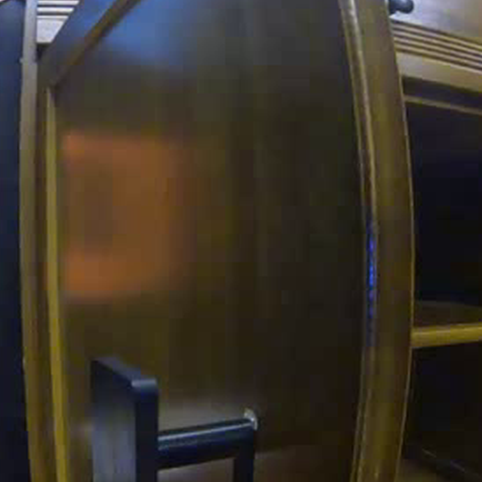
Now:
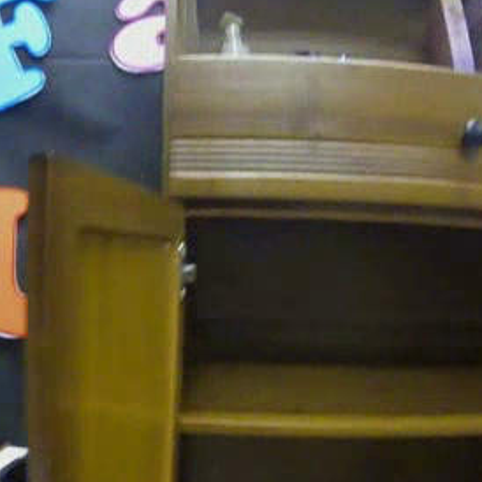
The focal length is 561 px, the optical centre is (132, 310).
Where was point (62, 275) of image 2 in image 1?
moved
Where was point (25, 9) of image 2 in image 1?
out of view
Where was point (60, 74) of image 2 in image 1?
out of view
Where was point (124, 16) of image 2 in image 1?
out of view
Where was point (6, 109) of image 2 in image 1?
out of view
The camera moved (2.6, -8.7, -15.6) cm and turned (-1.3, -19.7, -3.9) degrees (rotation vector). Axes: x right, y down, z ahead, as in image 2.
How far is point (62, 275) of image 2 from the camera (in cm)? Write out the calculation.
In image 1: it moved, so can't triangulate
Depth by eye ≈ 24.7 cm
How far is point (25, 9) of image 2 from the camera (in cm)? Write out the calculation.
In image 1: out of view, so can't triangulate
Depth by eye ≈ 89.6 cm
